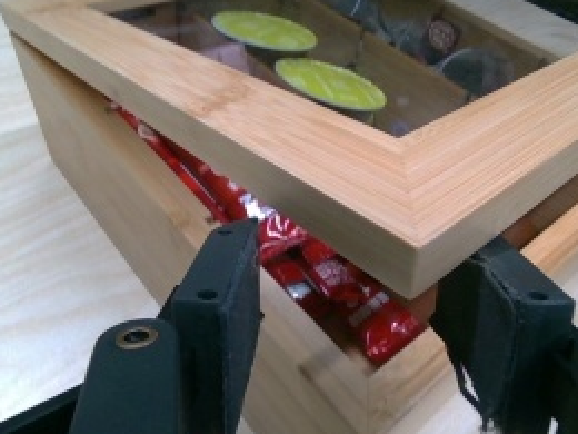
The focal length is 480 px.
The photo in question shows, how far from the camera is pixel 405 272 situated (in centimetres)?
7.4

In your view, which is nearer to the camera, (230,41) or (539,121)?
(539,121)

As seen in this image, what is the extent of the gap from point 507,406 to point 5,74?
1.188ft

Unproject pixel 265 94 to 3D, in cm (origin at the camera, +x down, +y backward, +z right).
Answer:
(-2.8, -11.4, -0.5)

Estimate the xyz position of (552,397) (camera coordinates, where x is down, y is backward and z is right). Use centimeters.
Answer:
(2.7, -7.0, 4.0)

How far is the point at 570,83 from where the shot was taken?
0.117m

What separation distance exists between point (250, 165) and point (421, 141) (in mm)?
33

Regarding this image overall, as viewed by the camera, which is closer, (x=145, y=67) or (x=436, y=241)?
(x=436, y=241)

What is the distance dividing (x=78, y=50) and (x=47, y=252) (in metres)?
0.108

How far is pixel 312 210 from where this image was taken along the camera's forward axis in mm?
86

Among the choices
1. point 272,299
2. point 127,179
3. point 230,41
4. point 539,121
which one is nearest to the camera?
point 539,121

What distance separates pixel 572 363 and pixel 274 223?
0.404ft

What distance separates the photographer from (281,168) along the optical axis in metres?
0.087

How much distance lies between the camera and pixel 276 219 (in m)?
0.180

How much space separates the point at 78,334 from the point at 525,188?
18.3 cm

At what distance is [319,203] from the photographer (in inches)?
3.27

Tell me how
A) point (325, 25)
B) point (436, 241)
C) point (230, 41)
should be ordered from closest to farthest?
point (436, 241)
point (230, 41)
point (325, 25)

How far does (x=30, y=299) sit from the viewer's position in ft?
0.697

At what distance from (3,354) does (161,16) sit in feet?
0.518

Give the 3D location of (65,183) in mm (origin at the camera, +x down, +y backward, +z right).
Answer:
(-18, -264, -119)

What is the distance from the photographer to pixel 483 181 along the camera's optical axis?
0.268ft

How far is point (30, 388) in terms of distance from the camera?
0.608ft
